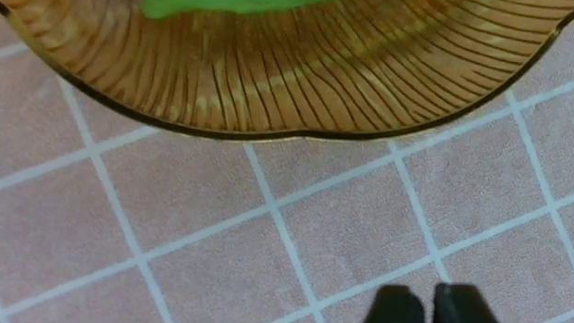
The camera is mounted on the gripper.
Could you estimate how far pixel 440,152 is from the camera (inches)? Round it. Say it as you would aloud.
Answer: Eleven inches.
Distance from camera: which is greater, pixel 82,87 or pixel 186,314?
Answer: Pixel 186,314.
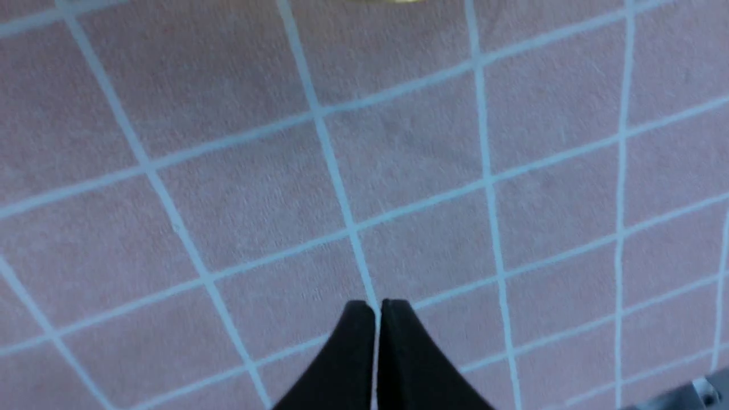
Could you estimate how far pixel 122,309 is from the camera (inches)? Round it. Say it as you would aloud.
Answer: Six inches.
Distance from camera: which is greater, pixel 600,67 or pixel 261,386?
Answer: Pixel 261,386.
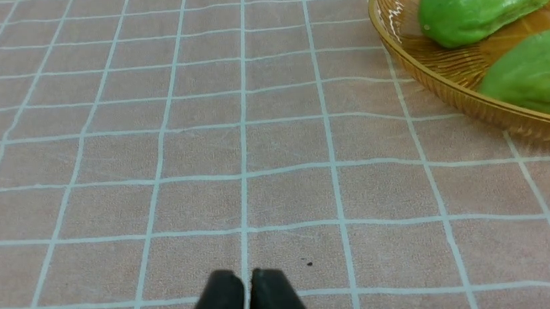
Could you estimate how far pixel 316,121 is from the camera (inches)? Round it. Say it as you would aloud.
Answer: Fourteen inches.
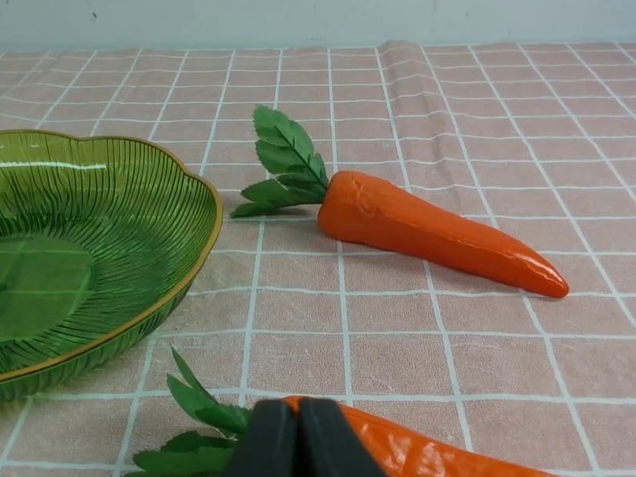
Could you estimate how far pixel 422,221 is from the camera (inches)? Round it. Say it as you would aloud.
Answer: Sixteen inches.
